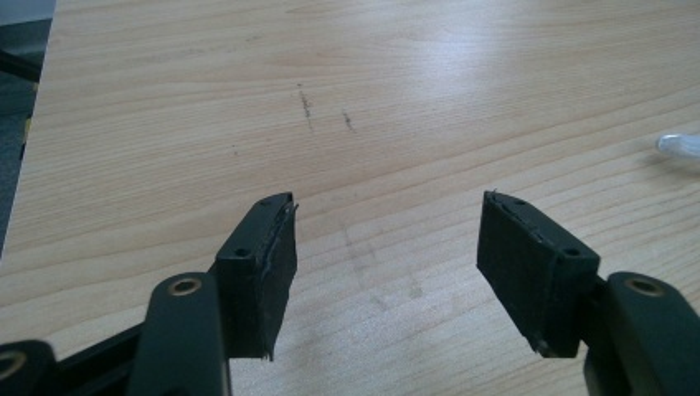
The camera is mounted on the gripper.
### What's the distance between point (x=489, y=236) and point (x=319, y=274)?
[A] 7.8 cm
[B] 15.7 cm
A

### Check whether the distance from the camera to point (x=319, y=274) is below 10 cm.
[A] No
[B] Yes
A

### How much deeper does point (x=306, y=187) sit in the image than point (x=218, y=297)?
[A] 18.3 cm
[B] 11.3 cm
[C] 4.3 cm
[D] 7.0 cm
B

### Is point (x=672, y=271) nearer the camera than point (x=489, y=236), or is it the reverse?
[A] point (x=672, y=271)
[B] point (x=489, y=236)
B

